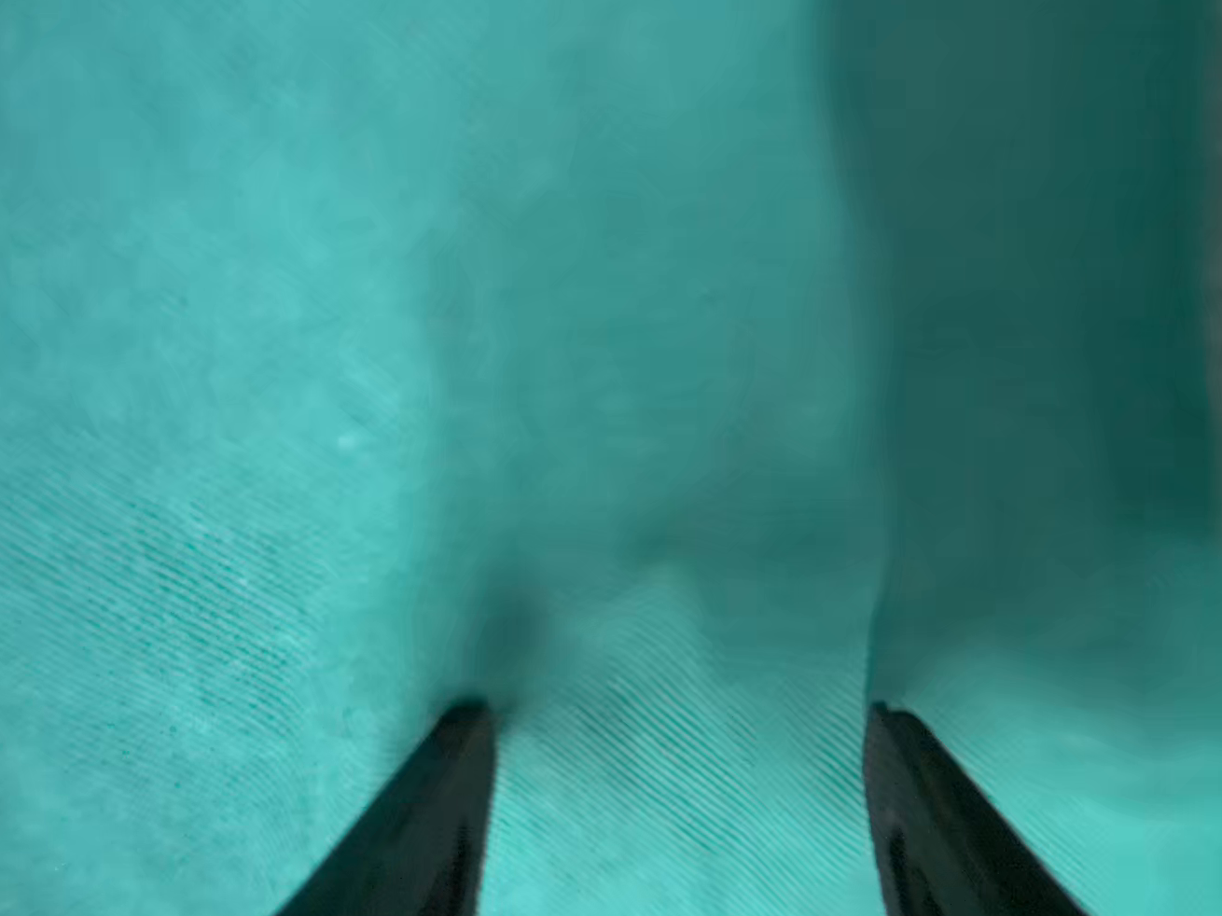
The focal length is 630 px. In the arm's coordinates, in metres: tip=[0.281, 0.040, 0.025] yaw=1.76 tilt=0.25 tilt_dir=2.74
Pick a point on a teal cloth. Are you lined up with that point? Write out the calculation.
Teal cloth: pixel (513, 270)
Where the gripper would land: (676, 696)
Gap right in the image ≈ -0.022 m
Gap up in the image ≈ 0.065 m
Image right, in the arm's axes = (cos(yaw), sin(yaw)) = (cos(1.76), sin(1.76)) = (-0.188, 0.982)
Image up, in the arm's axes = (-sin(yaw), cos(yaw)) = (-0.982, -0.188)
Move = gap right × image right + gap up × image up = -0.022 × (-0.188, 0.982) + 0.065 × (-0.982, -0.188) = (-0.060, -0.034) m
New position = tip + move = (0.281, 0.040) + (-0.060, -0.034) = (0.221, 0.006) m
Length of the move = √((-0.060)² + (-0.034)²) = 0.069 m
Lined up (within 0.02 m)? 0.069 ≥ 0.02, so no
